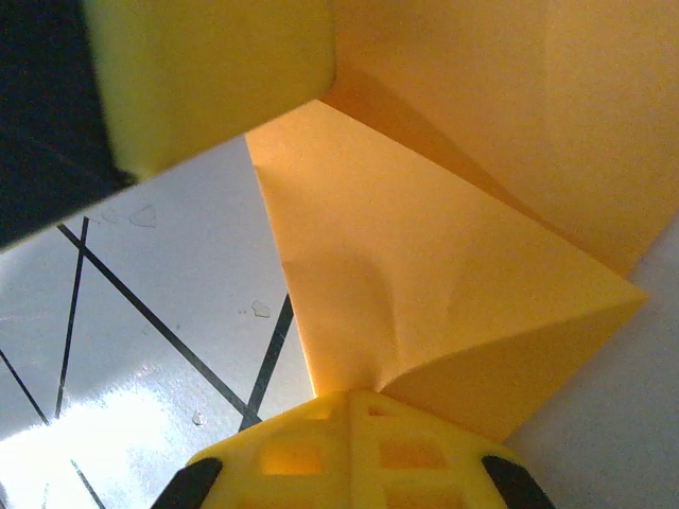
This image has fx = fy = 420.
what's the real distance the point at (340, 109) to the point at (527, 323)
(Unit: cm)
My estimate is 5.5 centimeters.

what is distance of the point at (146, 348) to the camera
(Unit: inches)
It's about 5.6 inches away.

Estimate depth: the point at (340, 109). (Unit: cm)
The point at (340, 109) sits about 8.7 centimeters away.

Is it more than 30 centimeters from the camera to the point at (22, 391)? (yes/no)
no

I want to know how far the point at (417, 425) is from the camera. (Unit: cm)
I'd estimate 7.2 centimeters.

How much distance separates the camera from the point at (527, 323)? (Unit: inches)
It's about 2.7 inches away.

